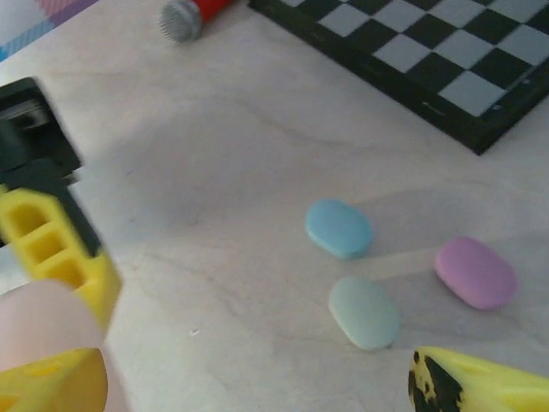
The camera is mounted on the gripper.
Distance of the point at x=339, y=227 from the lens in cm?
Answer: 35cm
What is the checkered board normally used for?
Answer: Playing chess or checkers
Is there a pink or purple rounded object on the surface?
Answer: Yes, a pinkish-purple rounded object is lying on the surface.
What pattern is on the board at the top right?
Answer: It has a checkered pattern of dark and light squares.
Compared with the point at x=466, y=194, is the point at x=150, y=407 closer to the camera?
Answer: yep
